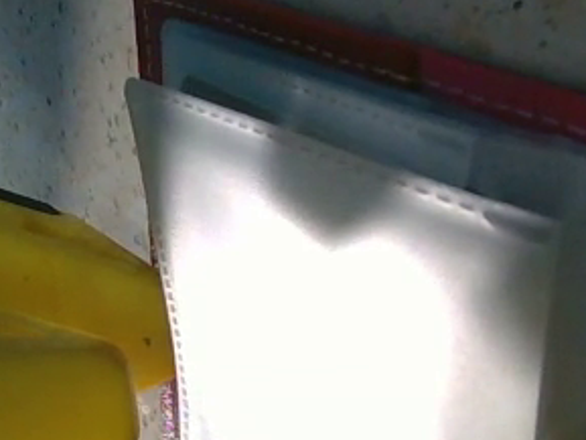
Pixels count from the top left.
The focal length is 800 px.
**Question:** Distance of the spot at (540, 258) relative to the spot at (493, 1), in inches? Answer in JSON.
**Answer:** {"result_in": 1.0}

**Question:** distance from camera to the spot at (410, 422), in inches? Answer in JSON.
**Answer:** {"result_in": 3.5}

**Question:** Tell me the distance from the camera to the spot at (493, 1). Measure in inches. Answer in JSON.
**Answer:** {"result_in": 3.0}

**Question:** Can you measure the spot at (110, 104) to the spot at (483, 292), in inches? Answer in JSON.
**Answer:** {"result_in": 4.2}

